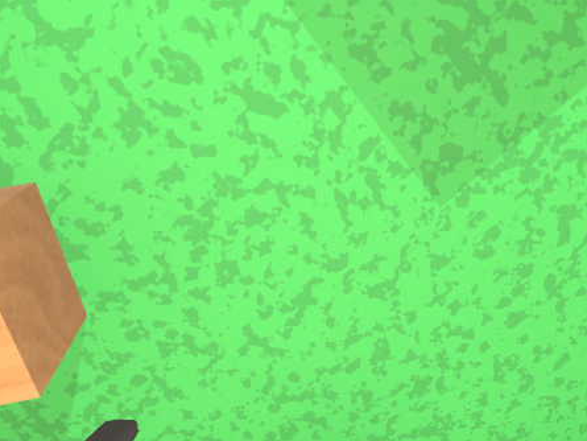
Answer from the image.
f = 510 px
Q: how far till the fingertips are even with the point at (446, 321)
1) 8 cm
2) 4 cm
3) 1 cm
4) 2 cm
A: 4
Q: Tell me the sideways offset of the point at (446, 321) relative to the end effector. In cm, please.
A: 2 cm right
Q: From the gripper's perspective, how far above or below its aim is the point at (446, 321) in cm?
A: 2 cm up
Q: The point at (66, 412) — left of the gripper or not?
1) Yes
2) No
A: 1
